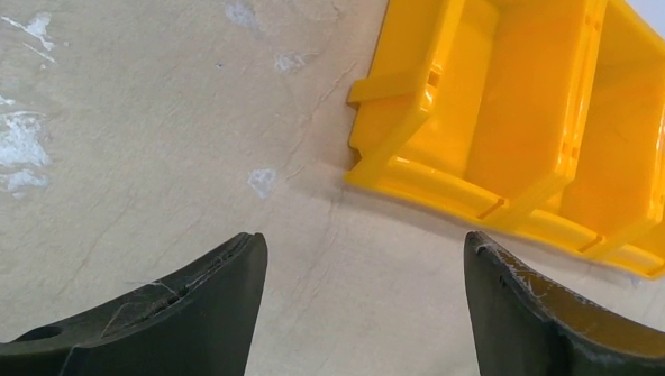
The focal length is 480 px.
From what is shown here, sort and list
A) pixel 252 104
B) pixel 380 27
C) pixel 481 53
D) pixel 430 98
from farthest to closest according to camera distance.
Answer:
1. pixel 481 53
2. pixel 380 27
3. pixel 252 104
4. pixel 430 98

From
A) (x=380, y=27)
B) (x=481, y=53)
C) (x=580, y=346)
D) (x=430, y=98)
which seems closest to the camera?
(x=580, y=346)

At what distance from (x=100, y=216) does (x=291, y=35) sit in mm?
136

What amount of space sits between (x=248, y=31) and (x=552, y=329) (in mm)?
233

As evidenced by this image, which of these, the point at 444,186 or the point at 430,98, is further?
the point at 444,186

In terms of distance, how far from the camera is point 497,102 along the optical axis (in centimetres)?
33.4

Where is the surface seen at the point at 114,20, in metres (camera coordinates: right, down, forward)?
(-0.102, -0.079, 0.234)

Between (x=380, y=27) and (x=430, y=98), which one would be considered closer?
(x=430, y=98)

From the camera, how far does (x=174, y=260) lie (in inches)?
9.98

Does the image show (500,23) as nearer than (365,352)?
No

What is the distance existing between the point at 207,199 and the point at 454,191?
0.142m

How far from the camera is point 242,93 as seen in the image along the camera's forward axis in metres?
0.265

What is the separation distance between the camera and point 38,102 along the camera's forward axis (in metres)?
0.222

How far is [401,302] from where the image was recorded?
1.067 feet

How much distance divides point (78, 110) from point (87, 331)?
18.0cm

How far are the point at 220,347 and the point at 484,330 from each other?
0.205 ft

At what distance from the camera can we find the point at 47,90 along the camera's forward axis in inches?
8.80

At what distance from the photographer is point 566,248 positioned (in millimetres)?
361

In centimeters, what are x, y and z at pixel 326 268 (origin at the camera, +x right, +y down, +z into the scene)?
(-0.3, 4.8, 29.6)

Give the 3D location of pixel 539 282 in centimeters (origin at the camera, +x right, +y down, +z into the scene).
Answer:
(4.3, 2.0, 9.7)

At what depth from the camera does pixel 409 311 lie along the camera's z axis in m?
0.329

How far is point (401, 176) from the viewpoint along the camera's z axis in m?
0.273

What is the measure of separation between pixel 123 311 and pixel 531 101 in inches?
11.26
